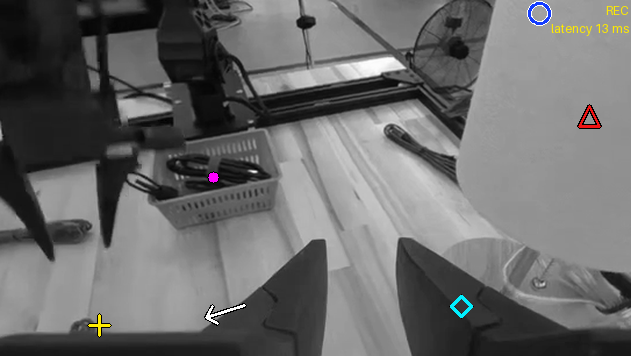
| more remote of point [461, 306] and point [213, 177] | point [213, 177] |
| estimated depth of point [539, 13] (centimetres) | 17.2 |
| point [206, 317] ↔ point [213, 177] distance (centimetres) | 17.3 |
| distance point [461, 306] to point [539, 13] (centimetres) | 16.5 |
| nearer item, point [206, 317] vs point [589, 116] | point [589, 116] |
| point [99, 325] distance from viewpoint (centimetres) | 37.1 |
